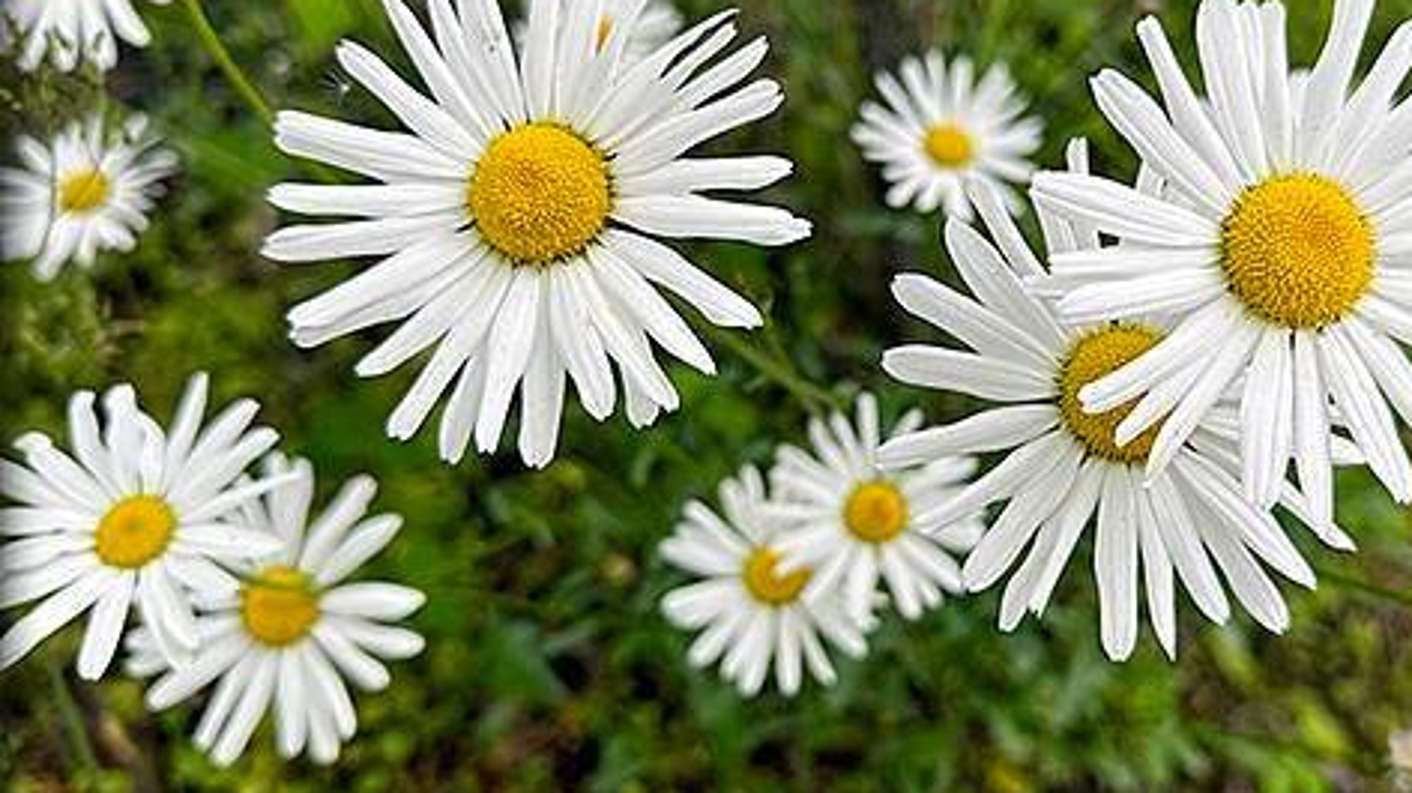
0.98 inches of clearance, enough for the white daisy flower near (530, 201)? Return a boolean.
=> False
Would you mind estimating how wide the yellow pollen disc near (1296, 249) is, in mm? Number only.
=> 15
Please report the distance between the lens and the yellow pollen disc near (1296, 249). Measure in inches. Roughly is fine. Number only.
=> 8
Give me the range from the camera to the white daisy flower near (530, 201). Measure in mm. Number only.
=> 197
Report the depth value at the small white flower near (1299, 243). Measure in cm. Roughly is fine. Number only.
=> 19
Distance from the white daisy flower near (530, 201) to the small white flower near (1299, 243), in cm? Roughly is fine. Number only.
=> 7
